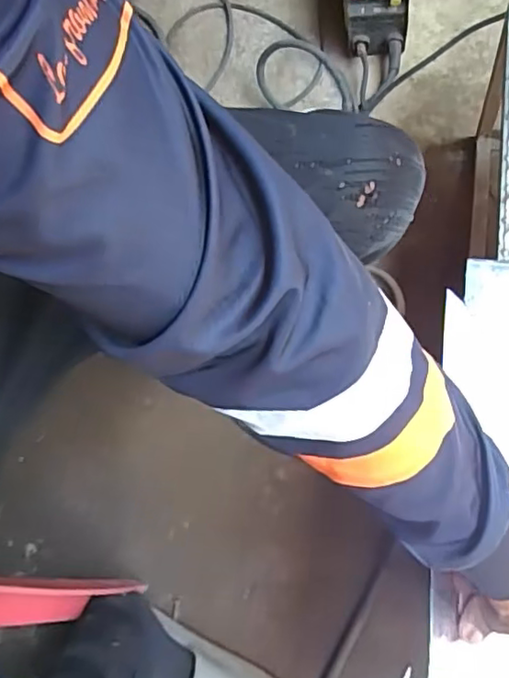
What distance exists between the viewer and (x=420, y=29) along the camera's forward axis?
3.200 feet

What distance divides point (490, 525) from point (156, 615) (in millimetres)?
599

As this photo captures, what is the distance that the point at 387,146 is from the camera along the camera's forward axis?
38.7 cm

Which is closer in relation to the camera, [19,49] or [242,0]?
[19,49]

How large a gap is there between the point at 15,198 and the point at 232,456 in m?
0.71

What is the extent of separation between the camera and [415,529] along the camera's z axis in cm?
34.5

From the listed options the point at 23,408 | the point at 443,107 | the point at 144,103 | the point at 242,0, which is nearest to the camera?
the point at 144,103

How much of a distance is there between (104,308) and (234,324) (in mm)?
47

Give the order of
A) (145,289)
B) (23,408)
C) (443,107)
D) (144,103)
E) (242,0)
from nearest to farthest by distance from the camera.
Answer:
(144,103)
(145,289)
(23,408)
(443,107)
(242,0)

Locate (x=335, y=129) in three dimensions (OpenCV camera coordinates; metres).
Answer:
(0.057, -0.146, 0.397)

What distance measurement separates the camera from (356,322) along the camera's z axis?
25.7 cm

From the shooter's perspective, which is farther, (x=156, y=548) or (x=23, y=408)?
(x=156, y=548)

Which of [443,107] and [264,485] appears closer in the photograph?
[264,485]

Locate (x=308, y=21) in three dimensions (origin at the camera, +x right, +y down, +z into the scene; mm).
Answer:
(96, -583, 1017)

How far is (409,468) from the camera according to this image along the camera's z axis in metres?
0.30

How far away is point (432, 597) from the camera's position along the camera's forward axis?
0.50 m

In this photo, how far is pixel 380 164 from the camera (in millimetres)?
385

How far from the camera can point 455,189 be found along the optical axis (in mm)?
895

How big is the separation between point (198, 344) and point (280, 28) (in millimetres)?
971

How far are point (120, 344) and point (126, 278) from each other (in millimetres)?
50

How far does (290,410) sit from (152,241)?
116 millimetres

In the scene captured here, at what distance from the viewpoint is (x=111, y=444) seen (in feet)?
2.92

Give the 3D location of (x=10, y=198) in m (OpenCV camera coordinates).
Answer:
(-0.067, -0.040, 0.173)
